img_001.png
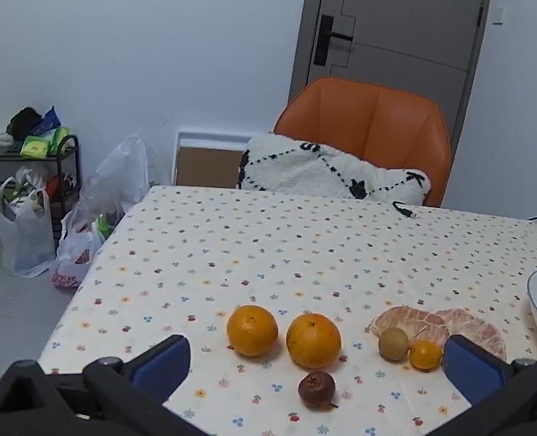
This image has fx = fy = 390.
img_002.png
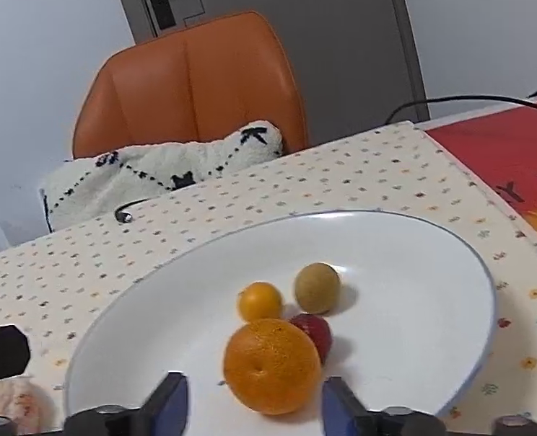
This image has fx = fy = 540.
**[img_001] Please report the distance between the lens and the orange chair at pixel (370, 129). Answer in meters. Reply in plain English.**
1.01 meters or so.

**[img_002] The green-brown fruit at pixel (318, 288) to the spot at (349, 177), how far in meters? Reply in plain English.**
Roughly 0.21 meters in a straight line.

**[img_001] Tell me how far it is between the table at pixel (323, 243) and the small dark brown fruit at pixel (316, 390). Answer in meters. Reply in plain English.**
Approximately 0.24 meters.

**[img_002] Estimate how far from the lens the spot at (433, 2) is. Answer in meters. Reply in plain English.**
It's 1.45 meters away.

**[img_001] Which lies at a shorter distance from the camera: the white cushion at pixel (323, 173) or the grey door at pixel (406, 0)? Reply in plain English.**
The white cushion is closer to the camera.

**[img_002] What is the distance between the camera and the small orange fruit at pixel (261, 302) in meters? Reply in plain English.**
Roughly 0.27 meters.

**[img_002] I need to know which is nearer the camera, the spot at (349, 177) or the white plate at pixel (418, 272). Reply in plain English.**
The white plate at pixel (418, 272) sits closer.

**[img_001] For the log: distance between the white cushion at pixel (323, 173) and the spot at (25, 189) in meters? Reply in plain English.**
My estimate is 1.32 meters.

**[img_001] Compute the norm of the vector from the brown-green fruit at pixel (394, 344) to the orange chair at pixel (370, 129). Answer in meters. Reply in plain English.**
Roughly 0.83 meters in a straight line.

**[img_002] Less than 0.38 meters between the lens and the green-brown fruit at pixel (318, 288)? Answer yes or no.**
yes

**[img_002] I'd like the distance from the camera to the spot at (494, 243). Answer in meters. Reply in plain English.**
Its depth is about 0.30 meters.

